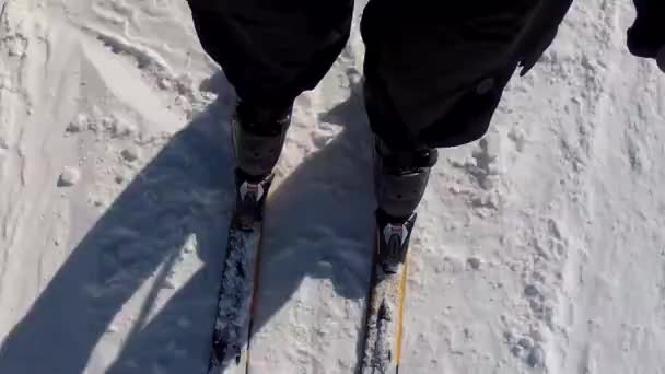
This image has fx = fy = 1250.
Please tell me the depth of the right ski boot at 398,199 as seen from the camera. 2.52 m
